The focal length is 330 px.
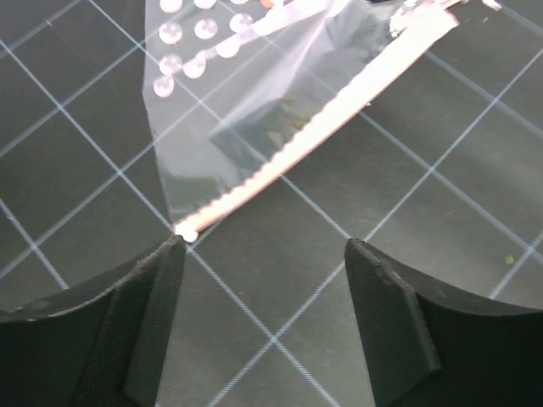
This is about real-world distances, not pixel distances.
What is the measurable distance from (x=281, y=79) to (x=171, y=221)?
18.4cm

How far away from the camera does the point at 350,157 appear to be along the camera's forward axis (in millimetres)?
321

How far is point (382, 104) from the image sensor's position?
336mm

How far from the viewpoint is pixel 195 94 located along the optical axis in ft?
1.145

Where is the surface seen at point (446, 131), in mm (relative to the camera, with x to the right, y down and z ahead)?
(171, -72, 325)

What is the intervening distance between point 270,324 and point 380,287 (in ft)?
0.645

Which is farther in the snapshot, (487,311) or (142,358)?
(142,358)

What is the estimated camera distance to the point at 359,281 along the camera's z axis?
12.8cm

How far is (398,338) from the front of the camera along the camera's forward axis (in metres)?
0.090

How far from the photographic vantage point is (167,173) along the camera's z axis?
325mm

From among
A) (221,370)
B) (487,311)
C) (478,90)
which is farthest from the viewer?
(478,90)

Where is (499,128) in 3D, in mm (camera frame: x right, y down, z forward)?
(223, -76, 324)

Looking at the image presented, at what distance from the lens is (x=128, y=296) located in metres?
0.089

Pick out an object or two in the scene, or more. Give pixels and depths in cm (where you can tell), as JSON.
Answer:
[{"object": "clear crinkly zip-top bag", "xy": [254, 110]}, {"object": "black gridded bench", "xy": [441, 169], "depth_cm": 31.4}]

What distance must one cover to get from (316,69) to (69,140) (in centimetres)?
26.8

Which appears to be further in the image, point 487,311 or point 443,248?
point 443,248

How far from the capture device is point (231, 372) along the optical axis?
0.895 ft

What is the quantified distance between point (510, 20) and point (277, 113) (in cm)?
27.6
